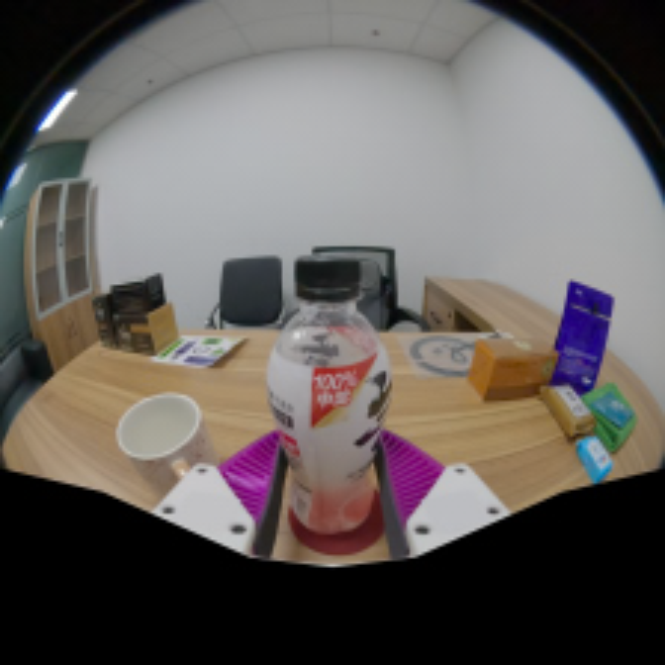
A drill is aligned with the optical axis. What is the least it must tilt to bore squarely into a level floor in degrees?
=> about 68 deg
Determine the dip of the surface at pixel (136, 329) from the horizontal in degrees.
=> about 89 deg
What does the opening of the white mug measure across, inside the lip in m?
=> about 0.085 m
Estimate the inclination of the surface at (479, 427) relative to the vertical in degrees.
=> about 90 deg
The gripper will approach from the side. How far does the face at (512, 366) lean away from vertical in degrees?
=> about 5 deg
